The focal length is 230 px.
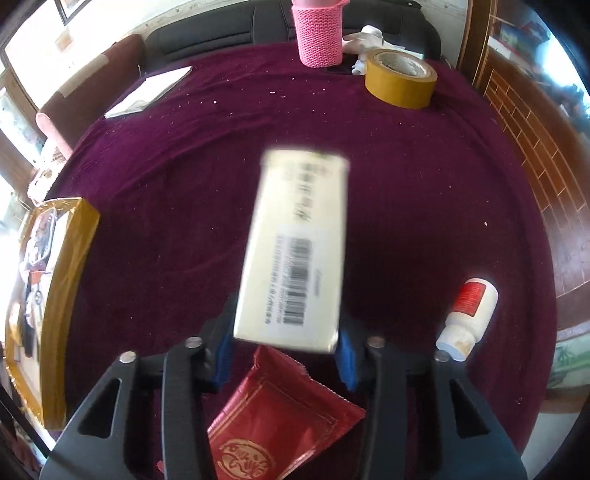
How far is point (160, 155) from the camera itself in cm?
24.7

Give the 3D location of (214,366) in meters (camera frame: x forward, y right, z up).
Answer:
(0.070, -0.025, -0.044)

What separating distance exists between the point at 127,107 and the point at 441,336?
0.62 m

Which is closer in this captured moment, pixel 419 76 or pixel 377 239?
pixel 377 239

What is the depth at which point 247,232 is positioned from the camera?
18.3 cm

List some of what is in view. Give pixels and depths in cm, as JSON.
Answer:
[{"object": "red packet", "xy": [280, 425], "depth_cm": 10.2}, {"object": "barcode", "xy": [295, 251], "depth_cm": 10.0}, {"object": "small white bottle", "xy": [467, 319], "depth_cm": 10.6}]

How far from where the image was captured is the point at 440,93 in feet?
0.79

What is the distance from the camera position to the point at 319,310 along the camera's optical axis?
9.0 cm

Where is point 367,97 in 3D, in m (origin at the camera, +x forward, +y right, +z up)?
(0.249, 0.113, 0.198)

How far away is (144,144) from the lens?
0.27 metres

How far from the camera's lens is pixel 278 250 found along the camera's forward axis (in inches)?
3.95

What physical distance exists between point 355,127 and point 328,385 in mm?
246

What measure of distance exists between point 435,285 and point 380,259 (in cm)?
5.1

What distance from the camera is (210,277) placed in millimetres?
171

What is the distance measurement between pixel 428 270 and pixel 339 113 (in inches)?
7.94

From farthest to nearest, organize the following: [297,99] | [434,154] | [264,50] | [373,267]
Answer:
[264,50], [297,99], [434,154], [373,267]

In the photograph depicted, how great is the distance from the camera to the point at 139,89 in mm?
394

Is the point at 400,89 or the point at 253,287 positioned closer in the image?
the point at 253,287
